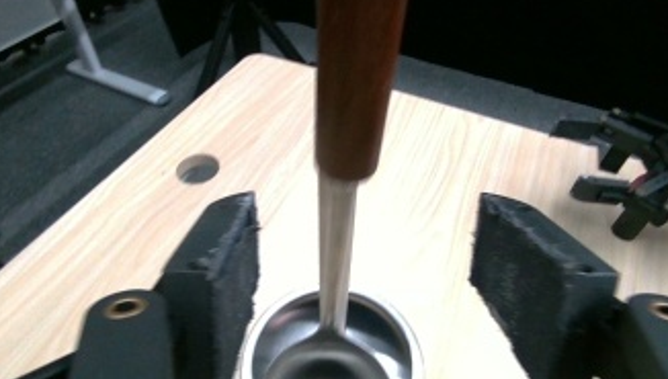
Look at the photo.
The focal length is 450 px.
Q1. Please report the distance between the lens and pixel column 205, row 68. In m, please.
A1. 1.56

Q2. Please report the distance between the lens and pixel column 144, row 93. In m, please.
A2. 1.74

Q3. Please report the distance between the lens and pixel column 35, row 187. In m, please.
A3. 1.43

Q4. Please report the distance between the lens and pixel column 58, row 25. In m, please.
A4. 2.07

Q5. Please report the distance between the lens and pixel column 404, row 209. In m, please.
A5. 0.49

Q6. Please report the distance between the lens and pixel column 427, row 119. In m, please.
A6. 0.59

